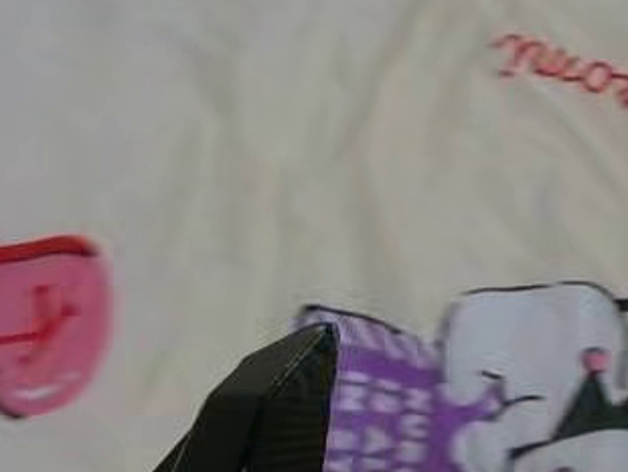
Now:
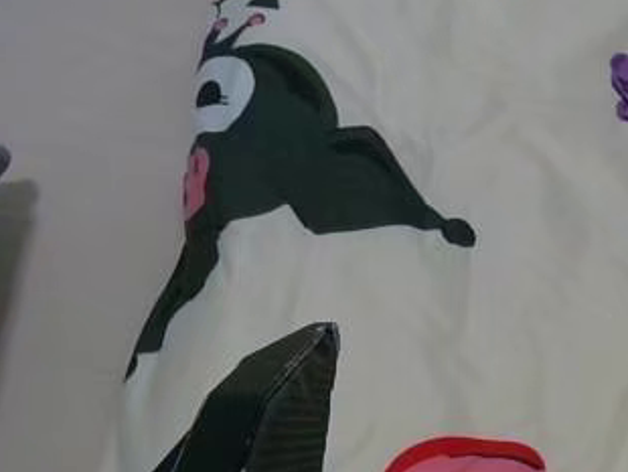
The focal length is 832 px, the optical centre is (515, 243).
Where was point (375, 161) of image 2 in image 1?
out of view
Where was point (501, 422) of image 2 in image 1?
[36, 220]
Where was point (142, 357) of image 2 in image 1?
out of view
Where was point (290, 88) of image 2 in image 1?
out of view
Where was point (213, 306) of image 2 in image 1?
out of view
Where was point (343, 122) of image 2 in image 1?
out of view
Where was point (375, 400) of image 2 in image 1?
out of view
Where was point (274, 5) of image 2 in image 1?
out of view
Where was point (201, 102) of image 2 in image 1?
out of view
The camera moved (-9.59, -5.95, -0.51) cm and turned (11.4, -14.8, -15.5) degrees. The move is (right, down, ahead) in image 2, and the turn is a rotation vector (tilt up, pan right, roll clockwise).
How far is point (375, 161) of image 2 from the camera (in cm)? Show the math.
Same point in image 1: out of view, so can't triangulate
Depth by eye ≈ 44.7 cm
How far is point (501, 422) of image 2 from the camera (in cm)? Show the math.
Same point in image 1: (36, 220)
Lens distortion: small
With the camera's turn undone = (36, 220) rotated by (-11.4, 14.8, 15.5) degrees = (287, 292)
Disparity in x = 287 - 501 = -214 px
Pixels from centre = 287 - 515 = -228 px
Depth = (focal length · move right - pixels from centre · move ahead) / disparity = (832 · (-9.59) - (-228) · (-0.51)) / (-214) = (-7978.88 - 116.28) / (-214) = -8095.16 / (-214) = 37.8 cm
